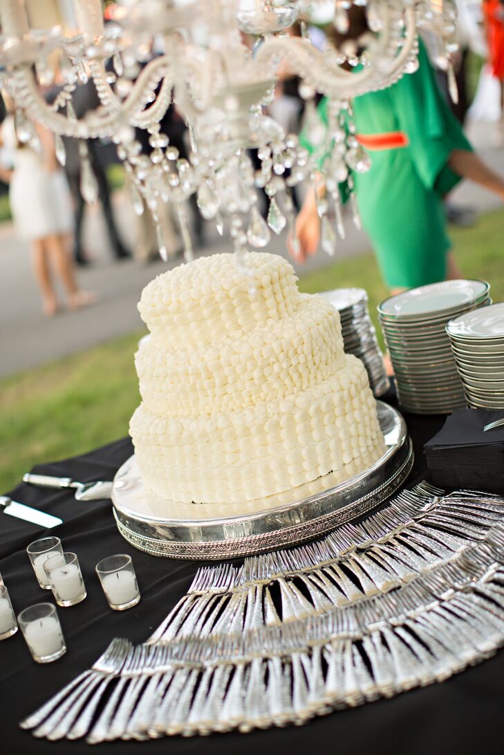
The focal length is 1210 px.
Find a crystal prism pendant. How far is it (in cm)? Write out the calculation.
Location: (185, 234)
Endpoints: (180, 204), (189, 261)
Size in pixels = sqrt((189 - 180)^2 + (261 - 204)^2) = 58 px
Physical size: about 7.6 cm
Distance = focal length * physical size / size in pixels = 1210 * 7.6 / 58 = 158.6 cm
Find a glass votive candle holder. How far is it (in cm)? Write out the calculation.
Location: (42, 632)
Endpoints: (33, 606), (51, 660)
Size in pixels = sqrt((51 - 33)^2 + (660 - 606)^2) = 57 px
Physical size: about 7.4 cm
Distance = focal length * physical size / size in pixels = 1210 * 7.4 / 57 = 157.1 cm
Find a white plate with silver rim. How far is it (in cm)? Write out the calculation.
Location: (434, 298)
Endpoints: (379, 310), (489, 287)
Size in pixels = sqrt((489 - 379)^2 + (310 - 287)^2) = 112 px
Physical size: about 18.9 cm
Distance = focal length * physical size / size in pixels = 1210 * 18.9 / 112 = 204.2 cm
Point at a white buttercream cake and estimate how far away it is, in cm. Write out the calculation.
Location: (245, 386)
Endpoints: (175, 268), (305, 483)
Size in pixels = sqrt((305 - 175)^2 + (483 - 268)^2) = 251 px
Physical size: about 36.0 cm
Distance = focal length * physical size / size in pixels = 1210 * 36.0 / 251 = 173.5 cm
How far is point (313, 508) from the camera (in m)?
1.711
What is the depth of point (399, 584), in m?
1.542
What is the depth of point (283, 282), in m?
1.774
